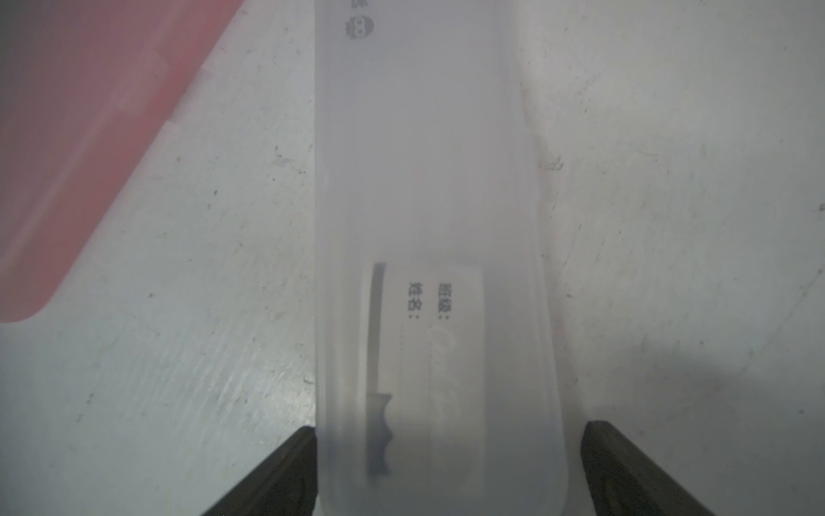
Straight-line range from the fingertips to the case @ <428, 179>: 85 mm.
